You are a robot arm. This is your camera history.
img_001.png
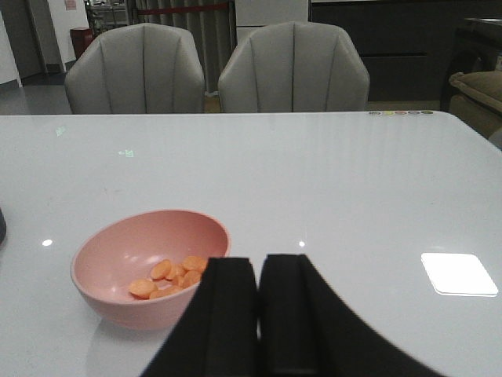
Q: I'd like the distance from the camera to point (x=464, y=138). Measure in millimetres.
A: 706 mm or so.
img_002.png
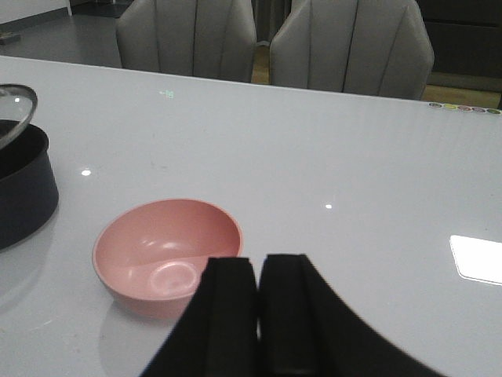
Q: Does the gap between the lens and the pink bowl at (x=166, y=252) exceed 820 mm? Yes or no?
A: no
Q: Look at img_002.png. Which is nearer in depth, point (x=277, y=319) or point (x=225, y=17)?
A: Point (x=277, y=319) is in front.
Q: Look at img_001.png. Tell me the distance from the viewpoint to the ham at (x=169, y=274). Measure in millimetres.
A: That's 380 mm.
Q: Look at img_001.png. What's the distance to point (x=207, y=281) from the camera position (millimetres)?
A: Depth: 102 mm.
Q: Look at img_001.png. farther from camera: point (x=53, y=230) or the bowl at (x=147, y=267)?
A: I think point (x=53, y=230).
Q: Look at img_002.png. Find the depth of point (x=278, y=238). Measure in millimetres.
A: Around 449 mm.
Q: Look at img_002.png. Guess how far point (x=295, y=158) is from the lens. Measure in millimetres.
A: 604 mm or so.
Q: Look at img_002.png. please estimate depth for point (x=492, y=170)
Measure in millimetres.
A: Roughly 596 mm.
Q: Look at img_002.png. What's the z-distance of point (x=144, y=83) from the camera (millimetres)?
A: I'd say 856 mm.
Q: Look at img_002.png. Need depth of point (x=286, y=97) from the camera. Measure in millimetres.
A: I'd estimate 820 mm.
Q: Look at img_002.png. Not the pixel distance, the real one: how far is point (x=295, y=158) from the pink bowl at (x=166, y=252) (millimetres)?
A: Just about 284 mm.
